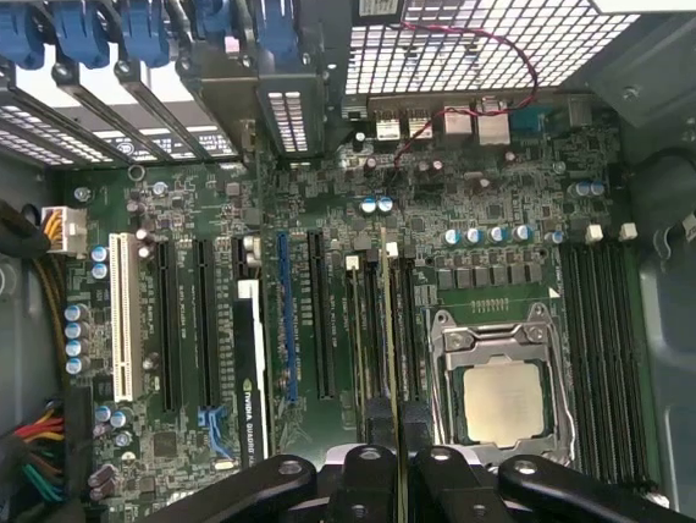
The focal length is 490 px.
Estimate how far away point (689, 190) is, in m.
0.24
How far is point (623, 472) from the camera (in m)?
0.27
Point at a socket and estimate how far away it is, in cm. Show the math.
Location: (501, 395)
Edges: (432, 391), (564, 382)
Apparent size = √((564 − 432)² + (391 − 382)²) = 132 px
Actual size ≈ 7.4 cm
Depth = focal length × actual size ÷ apparent size = 490 × 7.4 ÷ 132 = 27.5 cm
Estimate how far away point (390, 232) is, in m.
0.27
